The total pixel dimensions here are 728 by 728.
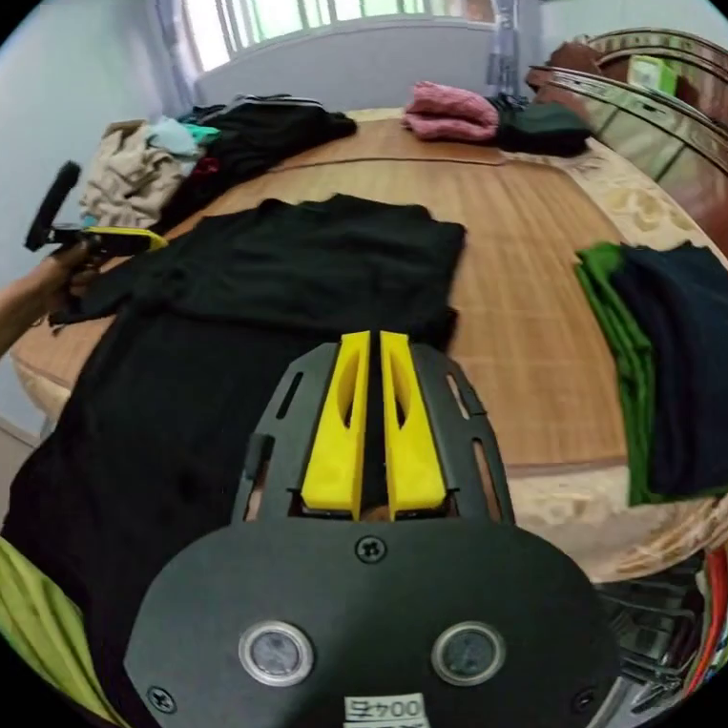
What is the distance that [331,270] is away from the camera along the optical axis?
353 mm

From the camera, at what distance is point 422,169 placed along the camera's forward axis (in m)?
0.569

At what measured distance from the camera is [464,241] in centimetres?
36.3

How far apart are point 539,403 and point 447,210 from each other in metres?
0.400

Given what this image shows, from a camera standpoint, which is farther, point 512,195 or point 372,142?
point 372,142

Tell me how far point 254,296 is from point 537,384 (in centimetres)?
37.9

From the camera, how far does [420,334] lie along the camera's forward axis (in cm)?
27.4

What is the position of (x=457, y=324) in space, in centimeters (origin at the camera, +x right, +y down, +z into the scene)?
(11.3, -4.7, 30.5)

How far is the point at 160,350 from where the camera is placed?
34.9 cm

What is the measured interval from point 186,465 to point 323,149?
40.16 inches

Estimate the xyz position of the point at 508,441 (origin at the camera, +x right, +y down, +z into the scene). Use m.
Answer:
(0.136, 0.076, 0.226)

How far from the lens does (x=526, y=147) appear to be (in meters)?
0.580

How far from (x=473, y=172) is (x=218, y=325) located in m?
0.691

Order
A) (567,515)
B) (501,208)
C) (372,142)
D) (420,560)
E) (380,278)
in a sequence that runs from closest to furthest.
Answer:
1. (420,560)
2. (567,515)
3. (380,278)
4. (501,208)
5. (372,142)

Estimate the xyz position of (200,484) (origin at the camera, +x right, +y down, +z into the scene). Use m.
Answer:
(-0.178, 0.132, 0.244)

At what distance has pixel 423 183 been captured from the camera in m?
0.520

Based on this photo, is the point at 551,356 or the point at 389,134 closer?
the point at 551,356

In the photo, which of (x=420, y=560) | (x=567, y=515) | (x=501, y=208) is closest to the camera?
(x=420, y=560)

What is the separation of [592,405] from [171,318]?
61.2cm

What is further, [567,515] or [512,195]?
[512,195]

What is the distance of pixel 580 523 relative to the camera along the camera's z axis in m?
0.173

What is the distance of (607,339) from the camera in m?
0.257

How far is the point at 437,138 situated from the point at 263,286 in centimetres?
85.0
